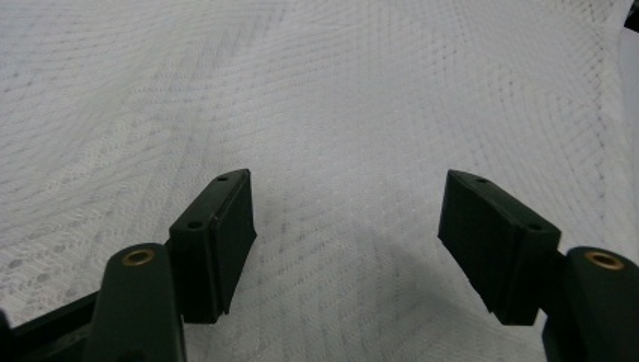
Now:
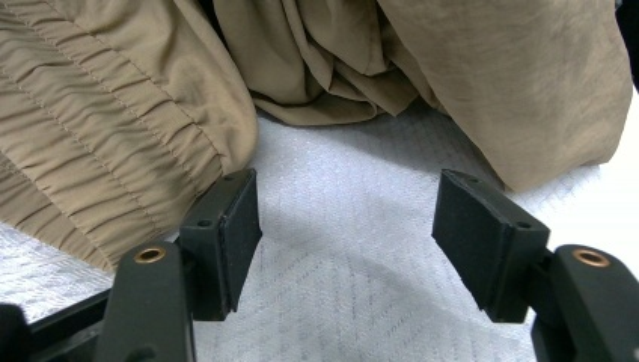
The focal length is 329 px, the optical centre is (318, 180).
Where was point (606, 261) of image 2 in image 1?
on the gripper
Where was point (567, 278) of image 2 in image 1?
on the gripper
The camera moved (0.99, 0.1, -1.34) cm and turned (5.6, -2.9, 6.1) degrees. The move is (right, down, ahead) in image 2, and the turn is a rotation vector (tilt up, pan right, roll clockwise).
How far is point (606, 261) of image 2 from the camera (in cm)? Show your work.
Same point in image 1: it moves with the camera, so can't triangulate
Depth by eye: about 6.2 cm
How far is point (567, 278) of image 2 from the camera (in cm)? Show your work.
Same point in image 1: it moves with the camera, so can't triangulate
Depth by eye: about 5.9 cm
